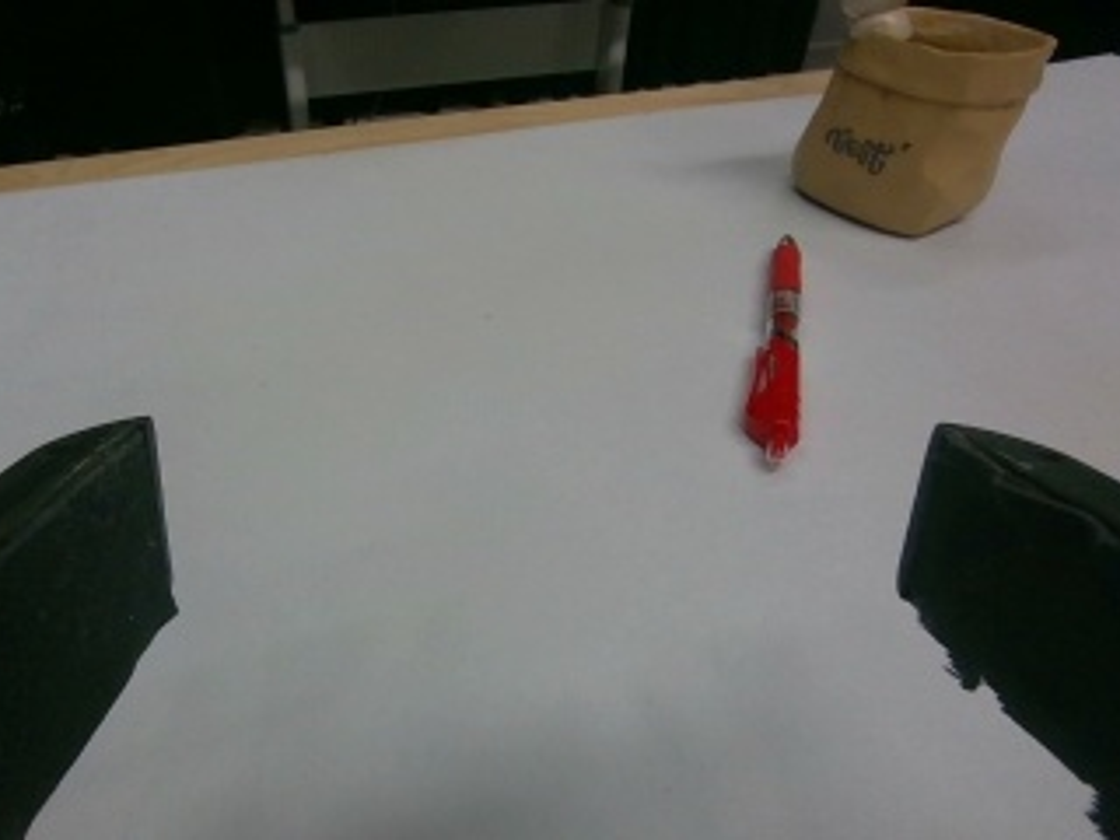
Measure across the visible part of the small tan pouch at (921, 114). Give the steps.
Real size ~ 7.8 cm
Edge pixels: (834, 73), (1002, 153)
Size in the image = sqrt((1002 - 834)**2 + (153 - 73)**2) = 186 px
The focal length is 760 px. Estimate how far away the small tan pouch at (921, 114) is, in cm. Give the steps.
Distance = focal length * real size / size in the image = 760 * 7.8 / 186 = 31.9 cm
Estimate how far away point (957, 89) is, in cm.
30.4
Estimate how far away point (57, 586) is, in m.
0.068
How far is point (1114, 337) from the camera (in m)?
0.280
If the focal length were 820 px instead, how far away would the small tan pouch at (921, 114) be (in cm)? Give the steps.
Distance = focal length * real size / size in the image = 820 * 7.8 / 186 = 34.4 cm
